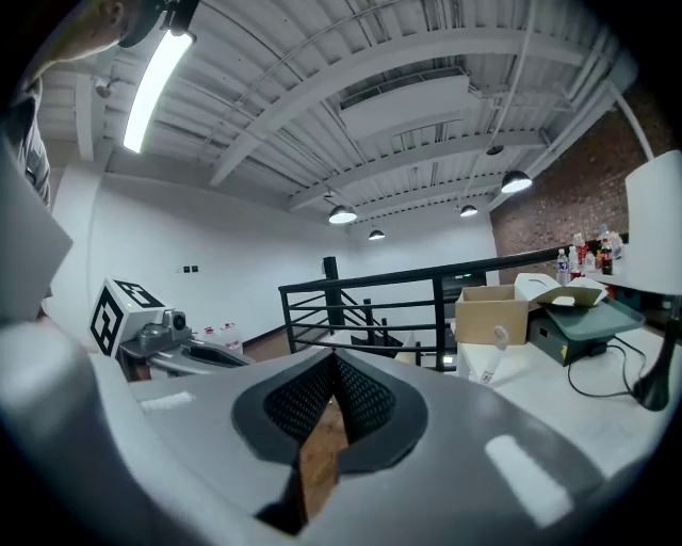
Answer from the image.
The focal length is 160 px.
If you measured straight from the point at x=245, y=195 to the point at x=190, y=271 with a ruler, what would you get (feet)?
Around 5.7 feet.
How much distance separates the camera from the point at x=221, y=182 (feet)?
Around 7.4 feet.
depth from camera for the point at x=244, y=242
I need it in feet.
Around 8.8 feet.
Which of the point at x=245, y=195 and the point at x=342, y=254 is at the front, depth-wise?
The point at x=245, y=195.
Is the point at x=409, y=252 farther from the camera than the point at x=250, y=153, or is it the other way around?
The point at x=409, y=252.
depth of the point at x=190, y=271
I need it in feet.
Around 6.0 feet.
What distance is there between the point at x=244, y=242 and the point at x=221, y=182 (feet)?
Around 3.8 feet.
